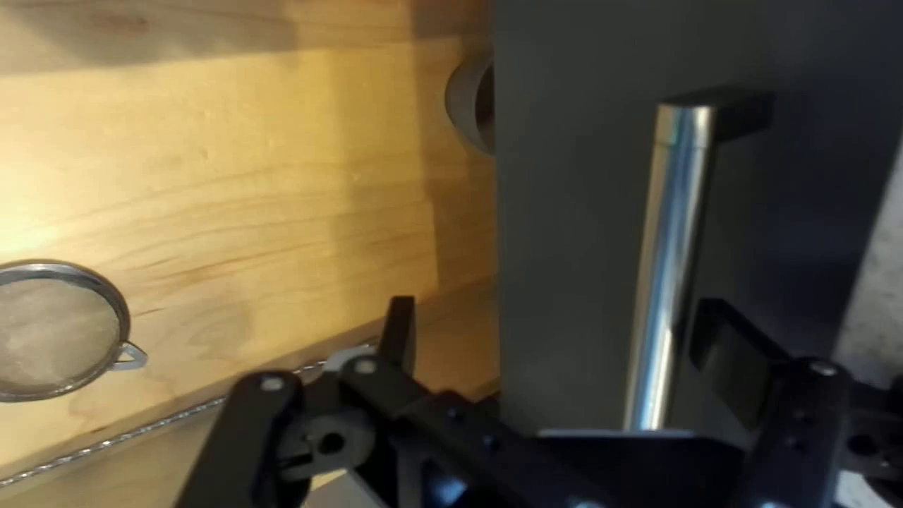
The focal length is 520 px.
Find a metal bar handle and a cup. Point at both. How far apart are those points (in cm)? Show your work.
Metal bar handle: pixel (667, 262), depth ≈ 14.3 cm
Cup: pixel (469, 102), depth ≈ 32.2 cm
Offset in the image plane ≈ 10.9 cm
Depth offset = 32.2 − 14.3 = 17.9 cm
Distance = √(offset in the image plane² + depth offset²) = √(10.9² + 17.9²) = 21.0 cm
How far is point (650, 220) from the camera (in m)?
0.142
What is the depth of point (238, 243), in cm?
30.9
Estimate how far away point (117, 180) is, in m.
0.262
